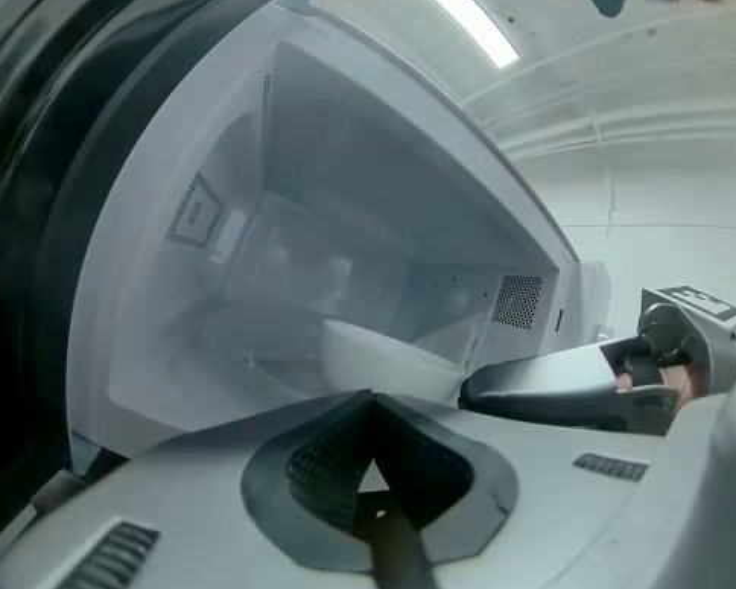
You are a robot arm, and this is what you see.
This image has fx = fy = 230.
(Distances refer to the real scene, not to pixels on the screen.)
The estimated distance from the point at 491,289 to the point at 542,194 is 252cm.
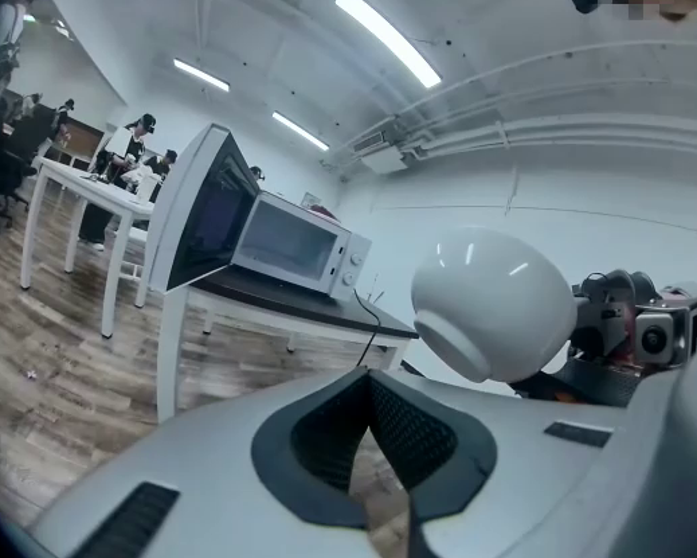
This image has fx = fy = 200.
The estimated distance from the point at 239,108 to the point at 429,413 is 547cm.
